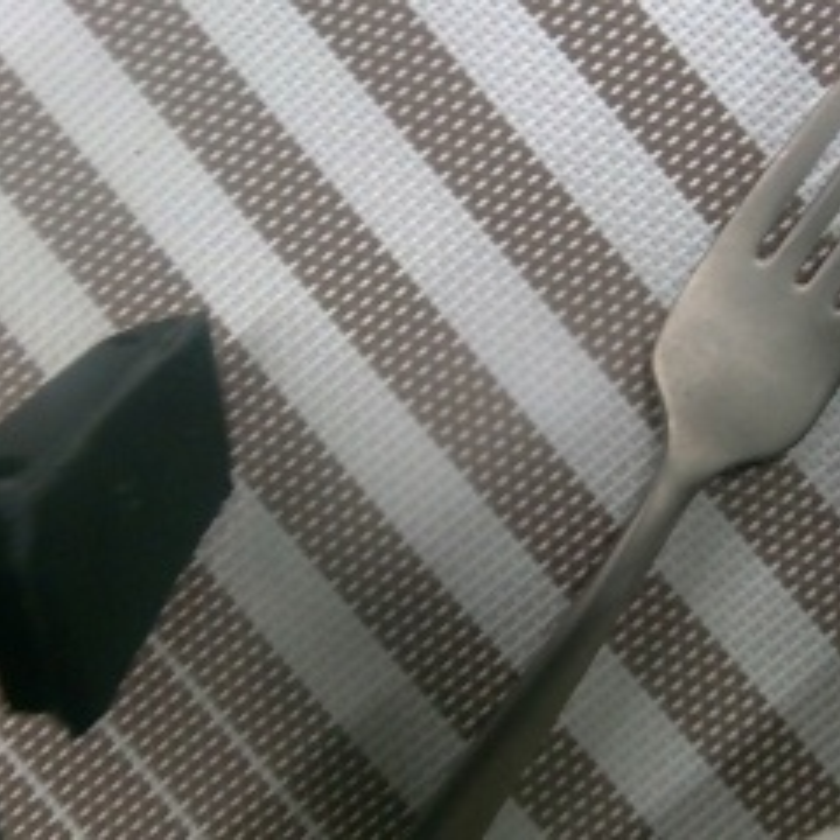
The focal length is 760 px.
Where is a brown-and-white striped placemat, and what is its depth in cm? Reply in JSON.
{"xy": [432, 180], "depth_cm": 9.7}
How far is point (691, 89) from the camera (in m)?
0.096
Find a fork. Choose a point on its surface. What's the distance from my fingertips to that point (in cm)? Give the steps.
Where the fingertips would meet: at (544, 387), depth ~ 10.8 cm
Fork: at (764, 334), depth ~ 9.5 cm
Forward = object depth - fingertip depth = 9.5 - 10.8 = -1.3 cm
Right of the fingertips ~ 2.7 cm
Down from the fingertips ~ -0.6 cm
Straight-line distance = sqrt(forward**2 + right**2 + down**2) = sqrt((-1.3)**2 + 2.7**2 + (-0.6)**2) = 3.1 cm
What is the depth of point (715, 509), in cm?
9.8
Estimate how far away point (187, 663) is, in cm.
9.9
